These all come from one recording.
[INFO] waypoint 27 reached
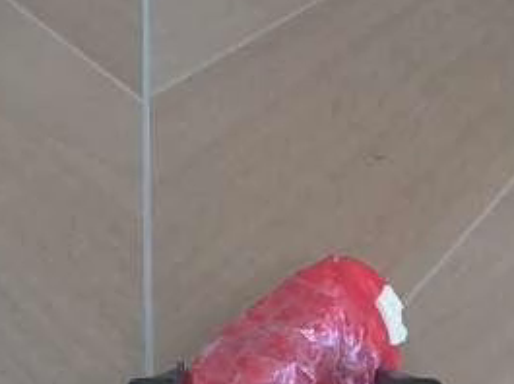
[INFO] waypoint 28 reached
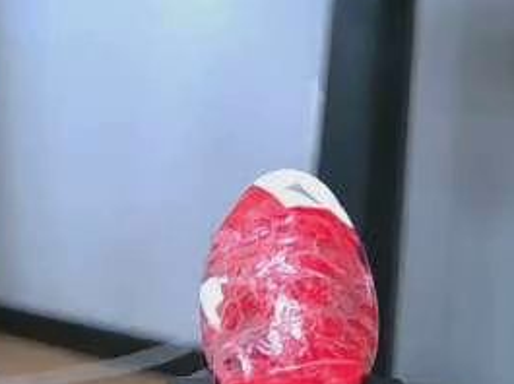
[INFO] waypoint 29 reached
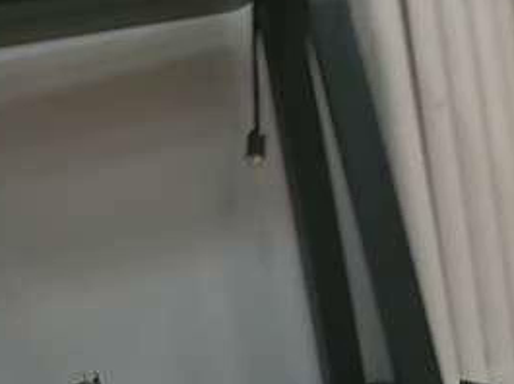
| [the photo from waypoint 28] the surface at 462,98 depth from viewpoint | 86.3 centimetres. |
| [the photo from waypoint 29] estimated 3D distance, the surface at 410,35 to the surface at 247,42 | 19.8 centimetres. |
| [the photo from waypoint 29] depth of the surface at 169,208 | 89.8 centimetres. |
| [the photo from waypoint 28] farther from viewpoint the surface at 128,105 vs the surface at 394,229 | The surface at 128,105. |
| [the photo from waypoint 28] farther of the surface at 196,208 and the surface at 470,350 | The surface at 196,208. |
